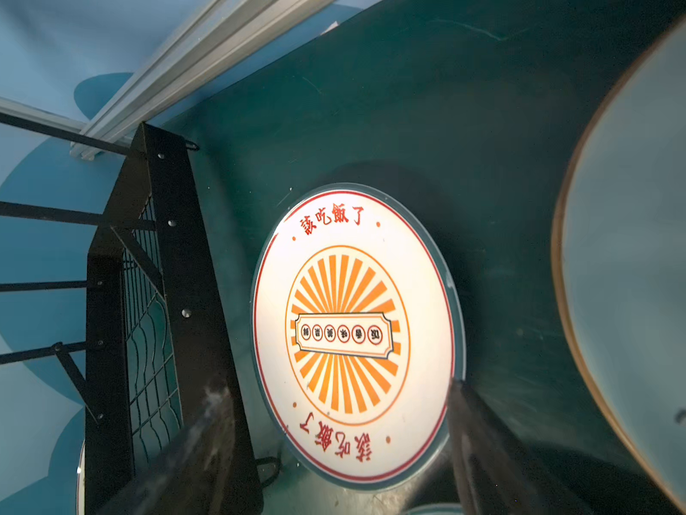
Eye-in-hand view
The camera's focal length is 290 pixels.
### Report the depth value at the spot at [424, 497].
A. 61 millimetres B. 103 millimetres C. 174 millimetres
C

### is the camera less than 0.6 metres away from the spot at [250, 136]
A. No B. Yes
B

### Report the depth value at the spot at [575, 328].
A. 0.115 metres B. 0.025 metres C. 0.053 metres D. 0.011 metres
A

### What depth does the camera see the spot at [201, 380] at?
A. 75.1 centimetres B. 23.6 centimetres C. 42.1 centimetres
B

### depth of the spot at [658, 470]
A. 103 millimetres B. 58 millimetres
A

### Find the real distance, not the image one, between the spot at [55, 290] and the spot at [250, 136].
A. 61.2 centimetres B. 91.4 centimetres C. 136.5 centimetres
A

